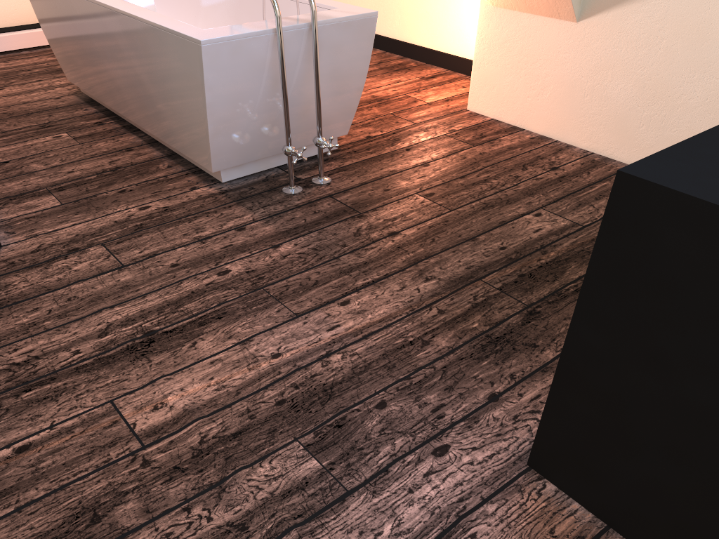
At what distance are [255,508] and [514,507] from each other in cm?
58

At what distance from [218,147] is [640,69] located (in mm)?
1853

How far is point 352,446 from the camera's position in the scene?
60.7 inches

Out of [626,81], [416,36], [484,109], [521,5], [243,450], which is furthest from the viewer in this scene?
[416,36]

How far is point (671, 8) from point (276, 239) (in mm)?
1855

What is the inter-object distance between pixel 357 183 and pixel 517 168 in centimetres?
76

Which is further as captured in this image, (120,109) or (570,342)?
(120,109)

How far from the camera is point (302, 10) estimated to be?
280cm

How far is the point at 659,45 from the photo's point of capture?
2.62 m

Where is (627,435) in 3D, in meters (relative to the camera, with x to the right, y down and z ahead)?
(0.52, 0.27, 1.20)

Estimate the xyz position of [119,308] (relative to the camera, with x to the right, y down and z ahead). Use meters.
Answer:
(-0.77, 0.05, 2.00)

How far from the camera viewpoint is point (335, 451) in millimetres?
1529

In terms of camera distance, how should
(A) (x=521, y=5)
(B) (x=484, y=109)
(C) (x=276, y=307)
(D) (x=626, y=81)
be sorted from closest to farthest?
(C) (x=276, y=307) < (D) (x=626, y=81) < (A) (x=521, y=5) < (B) (x=484, y=109)

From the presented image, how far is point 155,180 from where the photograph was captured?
110 inches

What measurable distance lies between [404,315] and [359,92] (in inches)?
51.2

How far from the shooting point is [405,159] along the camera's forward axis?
2982mm

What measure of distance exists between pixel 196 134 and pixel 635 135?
196cm

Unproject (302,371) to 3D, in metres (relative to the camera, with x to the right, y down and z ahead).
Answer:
(-0.16, 0.22, 1.76)

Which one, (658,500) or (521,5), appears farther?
(521,5)

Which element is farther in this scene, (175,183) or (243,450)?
(175,183)

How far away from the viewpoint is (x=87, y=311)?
1.98m

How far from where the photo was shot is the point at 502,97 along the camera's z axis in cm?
335

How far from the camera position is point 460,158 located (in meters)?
2.99
